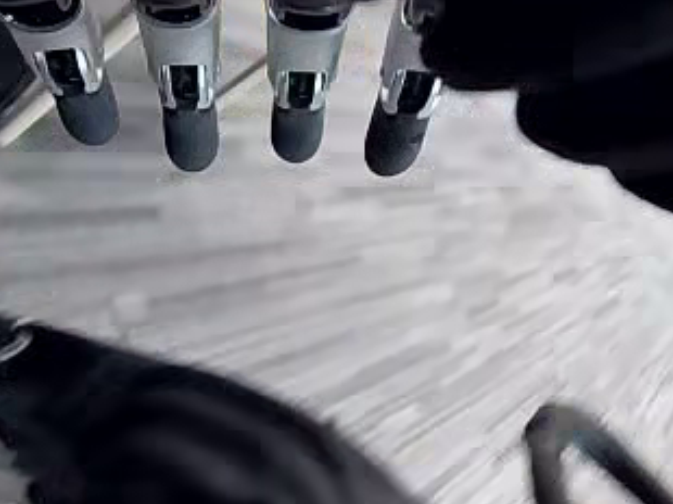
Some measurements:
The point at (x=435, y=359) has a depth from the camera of 1220 mm.
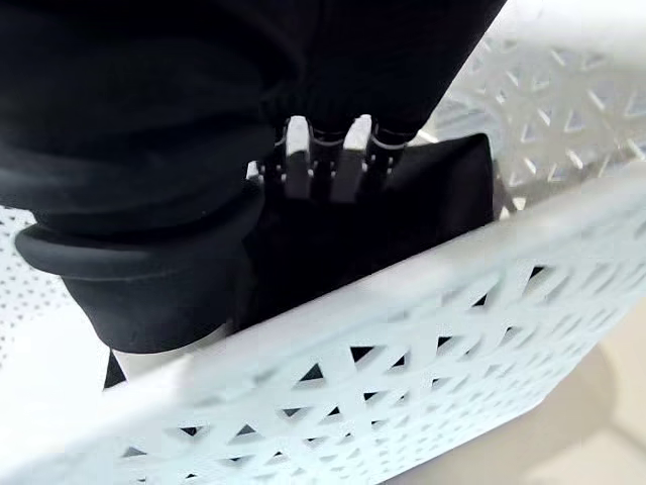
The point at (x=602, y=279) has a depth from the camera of 67 mm.
